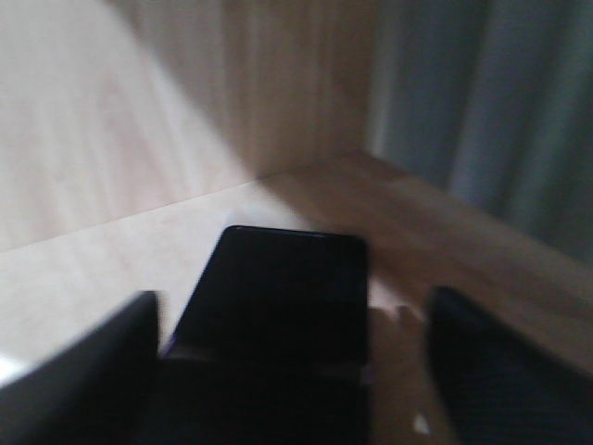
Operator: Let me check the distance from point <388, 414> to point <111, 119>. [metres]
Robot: 0.187 m.
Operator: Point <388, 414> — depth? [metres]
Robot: 0.173 m.
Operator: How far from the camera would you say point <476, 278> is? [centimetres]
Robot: 24.0 cm.
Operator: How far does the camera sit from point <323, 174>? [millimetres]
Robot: 339 mm.
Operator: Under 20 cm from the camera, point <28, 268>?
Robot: Nope.
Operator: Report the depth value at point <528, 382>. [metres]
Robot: 0.077 m.
